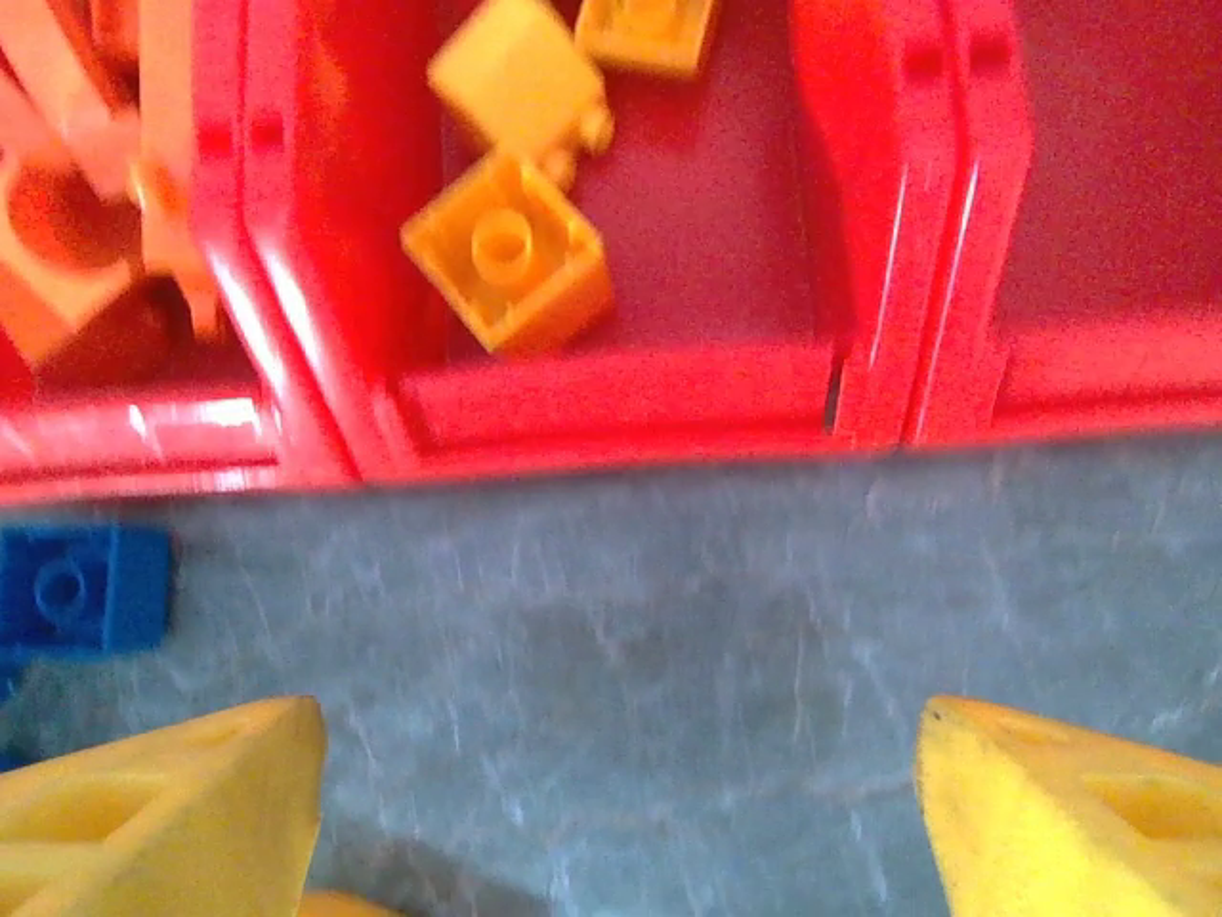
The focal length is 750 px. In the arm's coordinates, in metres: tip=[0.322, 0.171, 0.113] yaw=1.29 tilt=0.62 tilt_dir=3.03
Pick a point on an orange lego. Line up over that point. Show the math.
Orange lego: pixel (83, 100)
Spot straight below the gripper: (668, 650)
Gap right in the image ≈ -0.135 m
Gap up in the image ≈ 0.131 m
Image right, in the arm's axes = (cos(yaw), sin(yaw)) = (cos(1.29), sin(1.29)) = (0.277, 0.961)
Image up, in the arm's axes = (-sin(yaw), cos(yaw)) = (-0.961, 0.277)
Move = gap right × image right + gap up × image up = -0.135 × (0.277, 0.961) + 0.131 × (-0.961, 0.277) = (-0.163, -0.093) m
New position = tip + move = (0.322, 0.171) + (-0.163, -0.093) = (0.159, 0.078) m
Distance to move = √((-0.163)² + (-0.093)²) = 0.188 m
Already lined up (within 0.02 m)? 0.188 ≥ 0.02, so no
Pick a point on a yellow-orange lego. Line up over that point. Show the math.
Yellow-orange lego: pixel (506, 249)
Spot straight below the gripper: (668, 650)
Gap right in the image ≈ -0.031 m
Gap up in the image ≈ 0.089 m
Image right, in the arm's axes = (cos(yaw), sin(yaw)) = (cos(1.29), sin(1.29)) = (0.277, 0.961)
Image up, in the arm's axes = (-sin(yaw), cos(yaw)) = (-0.961, 0.277)
Move = gap right × image right + gap up × image up = -0.031 × (0.277, 0.961) + 0.089 × (-0.961, 0.277) = (-0.094, -0.005) m
New position = tip + move = (0.322, 0.171) + (-0.094, -0.005) = (0.228, 0.166) m
Distance to move = √((-0.094)² + (-0.005)²) = 0.094 m
Already lined up (within 0.02 m)? 0.094 ≥ 0.02, so no
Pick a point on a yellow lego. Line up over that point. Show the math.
Yellow lego: pixel (510, 75)
Spot straight below the gripper: (668, 650)
Gap right in the image ≈ -0.035 m
Gap up in the image ≈ 0.139 m
Image right, in the arm's axes = (cos(yaw), sin(yaw)) = (cos(1.29), sin(1.29)) = (0.277, 0.961)
Image up, in the arm's axes = (-sin(yaw), cos(yaw)) = (-0.961, 0.277)
Move = gap right × image right + gap up × image up = -0.035 × (0.277, 0.961) + 0.139 × (-0.961, 0.277) = (-0.143, 0.005) m
New position = tip + move = (0.322, 0.171) + (-0.143, 0.005) = (0.179, 0.176) m
Distance to move = √((-0.143)² + 0.005²) = 0.143 m
Already lined up (within 0.02 m)? 0.143 ≥ 0.02, so no
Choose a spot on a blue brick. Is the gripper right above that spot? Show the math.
Blue brick: pixel (83, 587)
Spot straight below the gripper: (668, 650)
Gap right in the image ≈ -0.143 m
Gap up in the image ≈ 0.016 m
Image right, in the arm's axes = (cos(yaw), sin(yaw)) = (cos(1.29), sin(1.29)) = (0.277, 0.961)
Image up, in the arm's axes = (-sin(yaw), cos(yaw)) = (-0.961, 0.277)
Move = gap right × image right + gap up × image up = -0.143 × (0.277, 0.961) + 0.016 × (-0.961, 0.277) = (-0.055, -0.133) m
New position = tip + move = (0.322, 0.171) + (-0.055, -0.133) = (0.267, 0.038) m
Distance to move = √((-0.055)² + (-0.133)²) = 0.144 m
Lined up (within 0.02 m)? 0.144 ≥ 0.02, so no
